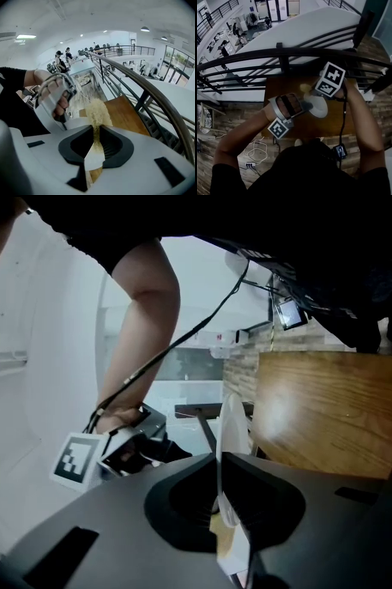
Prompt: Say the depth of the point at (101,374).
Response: Somewhere near 147.8 cm.

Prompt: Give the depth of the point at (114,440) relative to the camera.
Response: Maybe 13.9 cm.

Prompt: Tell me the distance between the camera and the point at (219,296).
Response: Around 125.9 cm.

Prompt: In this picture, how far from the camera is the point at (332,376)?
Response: It's 30.1 cm away.

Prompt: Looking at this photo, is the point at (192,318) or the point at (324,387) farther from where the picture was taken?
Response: The point at (192,318) is further.

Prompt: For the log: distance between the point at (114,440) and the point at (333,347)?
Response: They're about 126.2 cm apart.

